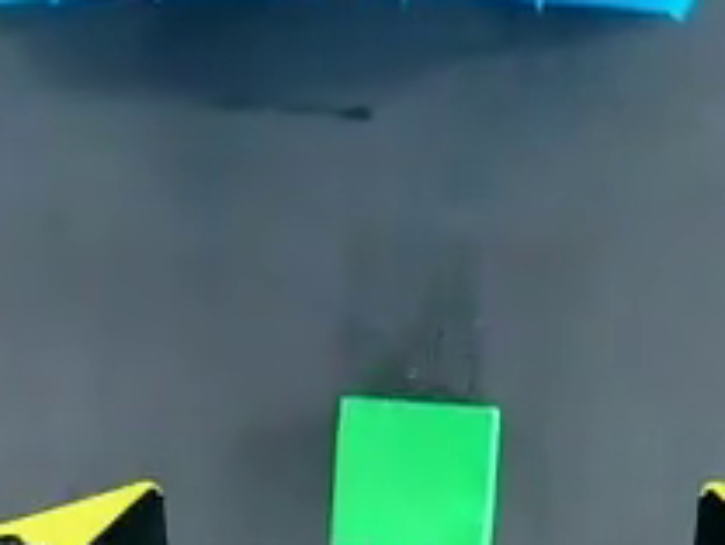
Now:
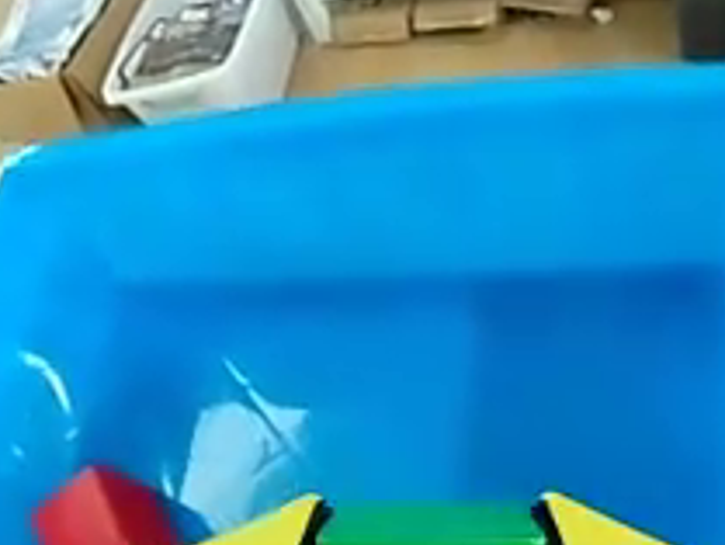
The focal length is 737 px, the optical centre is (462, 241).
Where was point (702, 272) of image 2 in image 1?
out of view
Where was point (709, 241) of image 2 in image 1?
out of view
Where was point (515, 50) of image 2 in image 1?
out of view
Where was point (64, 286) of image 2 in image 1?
out of view
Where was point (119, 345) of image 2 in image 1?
out of view
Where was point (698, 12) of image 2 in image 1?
out of view
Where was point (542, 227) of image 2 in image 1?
out of view
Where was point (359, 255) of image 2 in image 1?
out of view
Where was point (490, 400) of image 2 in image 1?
out of view
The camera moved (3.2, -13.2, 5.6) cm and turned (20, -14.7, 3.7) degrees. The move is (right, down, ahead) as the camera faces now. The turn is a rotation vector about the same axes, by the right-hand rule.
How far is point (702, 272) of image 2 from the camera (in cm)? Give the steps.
Same point in image 1: out of view, so can't triangulate
Depth by eye ≈ 19.3 cm
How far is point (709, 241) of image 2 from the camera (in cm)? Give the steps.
Same point in image 1: out of view, so can't triangulate
Depth by eye ≈ 18.5 cm
